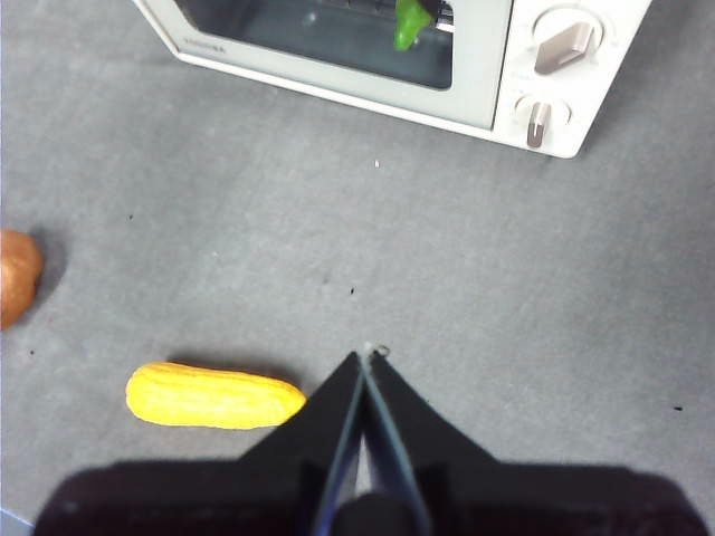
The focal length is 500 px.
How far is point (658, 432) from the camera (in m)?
0.35
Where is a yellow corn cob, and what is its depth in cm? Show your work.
Location: (168, 393)
Edge pixels: (211, 425), (218, 371)
Size in pixels = √((218 − 211)² + (425 − 371)²) = 54 px
Physical size ≈ 3.8 cm
Depth = focal length × physical size / size in pixels = 500 × 3.8 / 54 = 35.2 cm
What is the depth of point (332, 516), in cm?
8.1
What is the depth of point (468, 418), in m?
0.37
